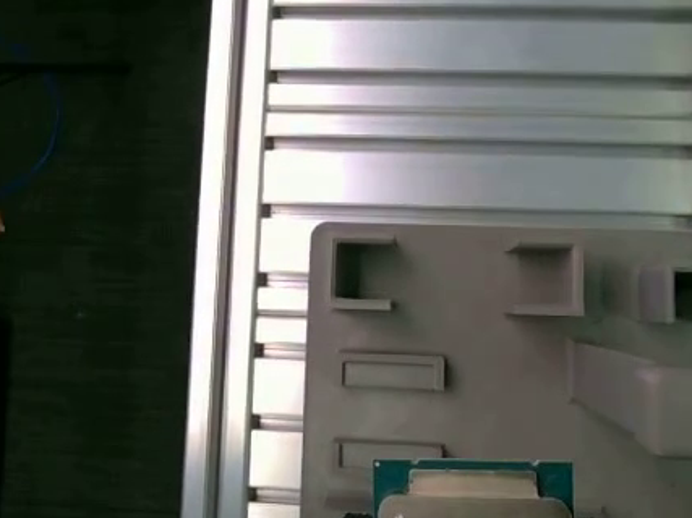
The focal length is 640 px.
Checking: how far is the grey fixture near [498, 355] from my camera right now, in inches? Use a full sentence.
From where the picture was taken, the grey fixture near [498, 355] is about 13.6 in away.

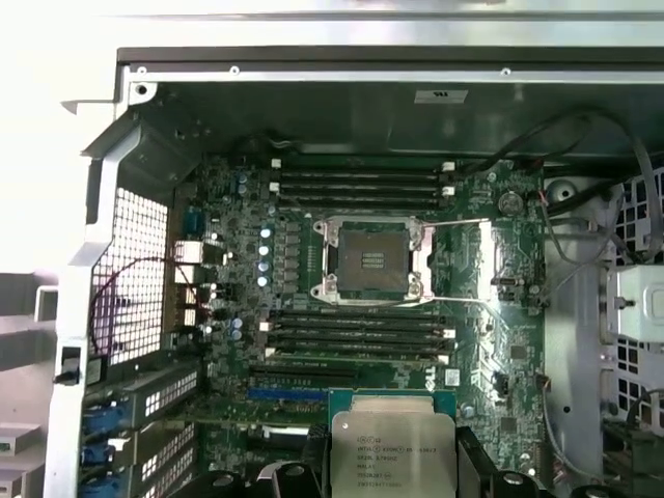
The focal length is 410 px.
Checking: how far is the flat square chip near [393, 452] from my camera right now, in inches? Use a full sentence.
From where the picture was taken, the flat square chip near [393, 452] is about 5.2 in away.

